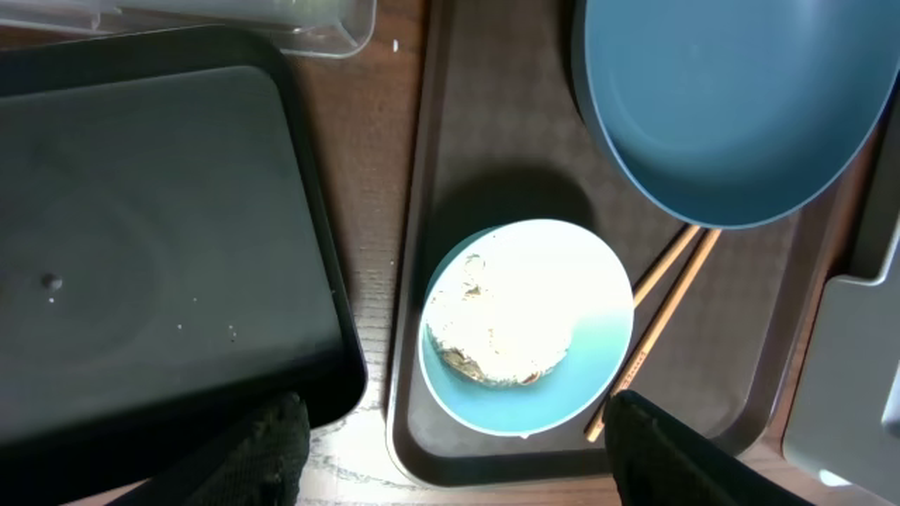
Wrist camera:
**Right or left: which direction should I push the black tray at pixel (71, 463) to widen its gap from the photo's centre line?**
left

**If each half of the frame held a separate inventory, which half's inventory, left or right, would be missing the black tray at pixel (71, 463)?**
right

